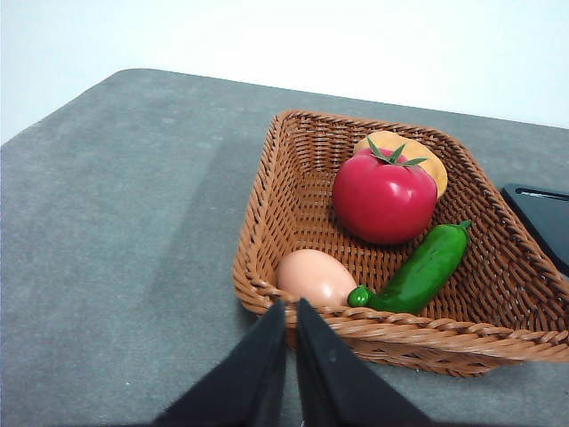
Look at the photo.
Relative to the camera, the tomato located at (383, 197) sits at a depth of 0.301m.
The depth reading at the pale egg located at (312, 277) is 0.242m.
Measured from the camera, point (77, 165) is 0.400m away.
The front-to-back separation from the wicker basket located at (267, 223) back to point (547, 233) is 0.139m.
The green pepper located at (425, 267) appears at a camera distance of 0.277m.
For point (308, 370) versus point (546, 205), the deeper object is point (546, 205).
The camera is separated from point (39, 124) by 0.464m.
